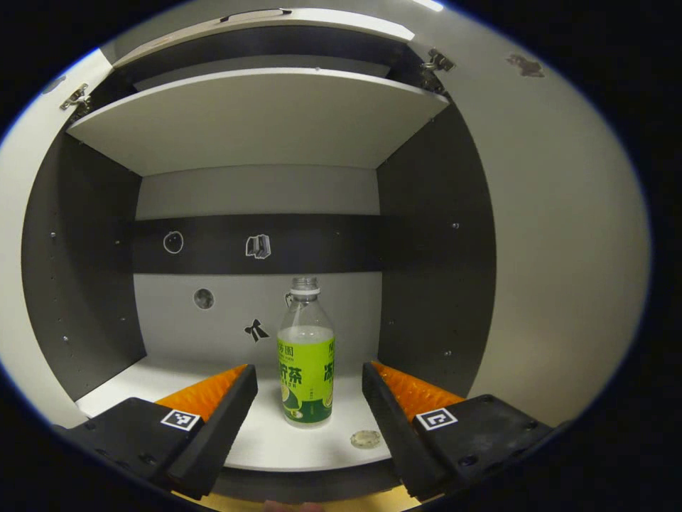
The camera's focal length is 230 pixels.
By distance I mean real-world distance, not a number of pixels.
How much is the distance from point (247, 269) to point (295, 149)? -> About 25.3 cm.
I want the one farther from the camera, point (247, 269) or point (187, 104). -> Point (247, 269) is the farther one.
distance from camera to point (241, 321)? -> Estimated at 37.6 cm.
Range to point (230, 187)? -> Looks like 37.4 cm.
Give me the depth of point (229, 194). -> It's about 37.3 cm away.
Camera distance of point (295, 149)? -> Its depth is about 34.2 cm.
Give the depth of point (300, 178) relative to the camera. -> 40.8 cm or so.
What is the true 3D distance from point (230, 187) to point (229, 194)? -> Close to 1.7 cm.
